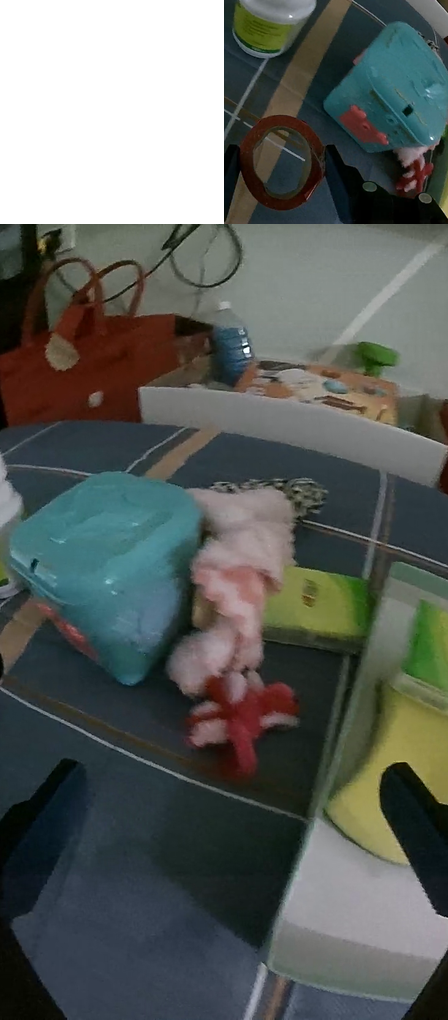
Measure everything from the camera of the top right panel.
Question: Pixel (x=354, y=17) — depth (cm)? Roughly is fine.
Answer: About 24 centimetres.

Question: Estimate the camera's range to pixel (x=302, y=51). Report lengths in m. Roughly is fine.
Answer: About 0.18 metres.

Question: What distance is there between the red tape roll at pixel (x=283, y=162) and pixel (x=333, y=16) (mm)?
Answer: About 174 millimetres.

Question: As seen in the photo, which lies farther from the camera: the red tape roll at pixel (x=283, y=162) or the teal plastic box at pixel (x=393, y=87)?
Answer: The red tape roll.

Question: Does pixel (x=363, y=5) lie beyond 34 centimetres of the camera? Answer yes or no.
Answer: No.

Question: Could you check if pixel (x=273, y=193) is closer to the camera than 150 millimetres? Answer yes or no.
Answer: Yes.

